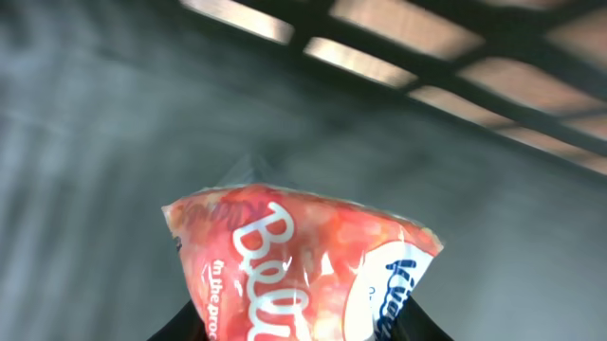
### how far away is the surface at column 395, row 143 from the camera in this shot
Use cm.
About 11.8 cm.

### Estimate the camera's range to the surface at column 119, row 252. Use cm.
About 10.5 cm.

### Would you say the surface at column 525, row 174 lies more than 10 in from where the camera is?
No.

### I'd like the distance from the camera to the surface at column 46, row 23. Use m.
About 0.093 m.

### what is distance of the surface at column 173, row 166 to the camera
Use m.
About 0.105 m.

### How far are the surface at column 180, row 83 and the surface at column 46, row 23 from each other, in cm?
About 4.2 cm.

